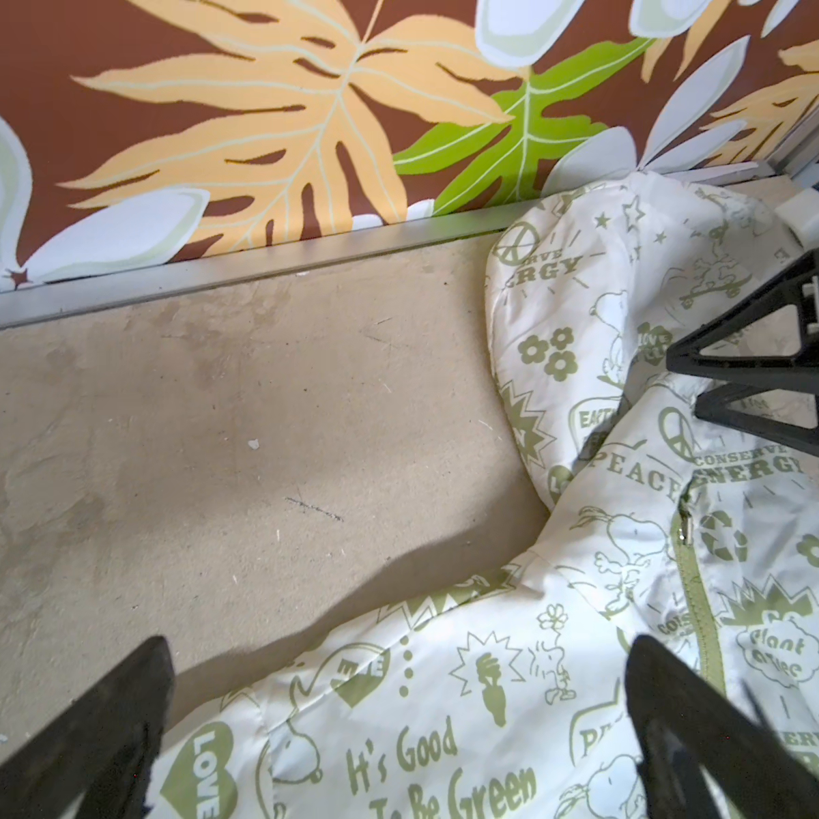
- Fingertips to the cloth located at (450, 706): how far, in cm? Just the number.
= 12.9
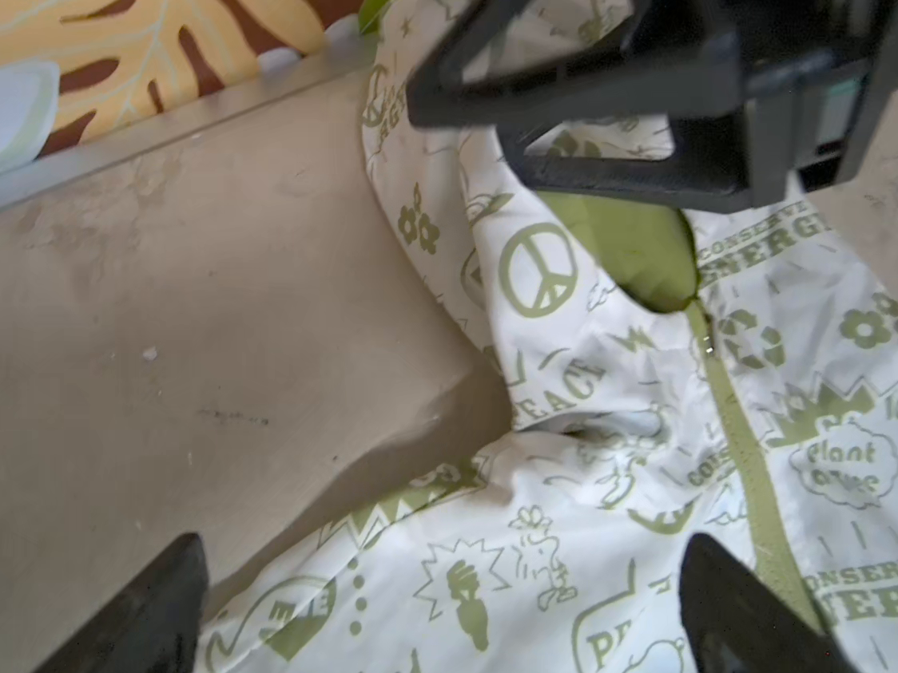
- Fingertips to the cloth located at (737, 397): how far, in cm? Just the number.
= 18.9
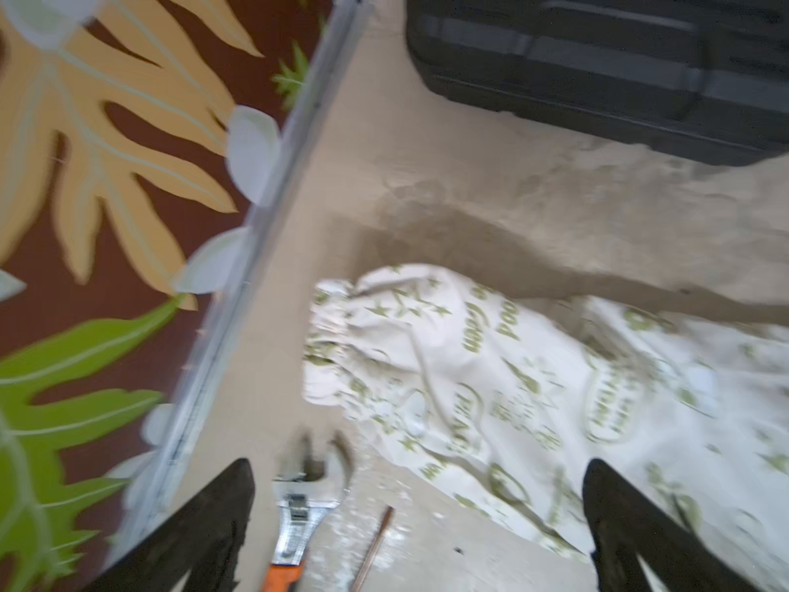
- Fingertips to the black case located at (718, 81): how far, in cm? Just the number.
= 22.1
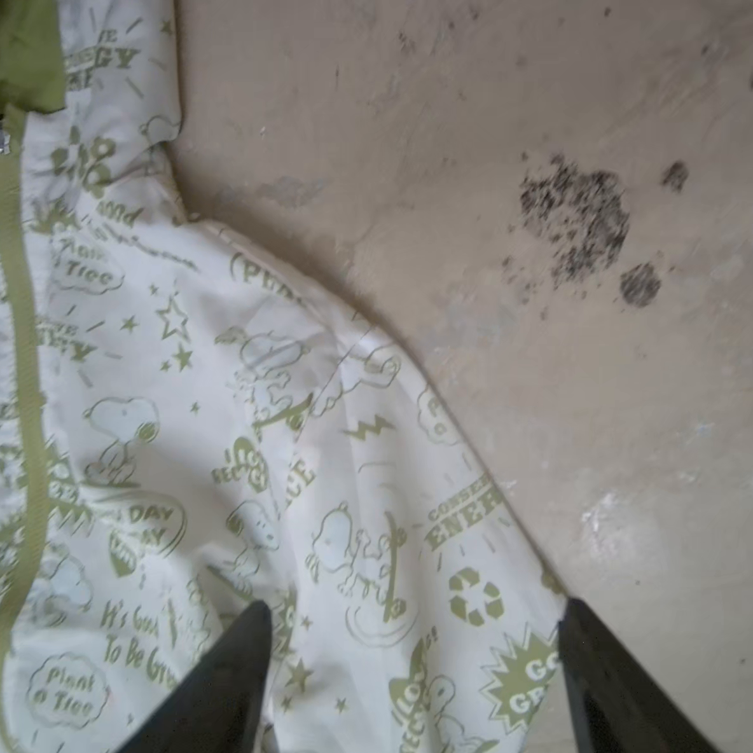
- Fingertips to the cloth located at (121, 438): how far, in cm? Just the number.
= 24.5
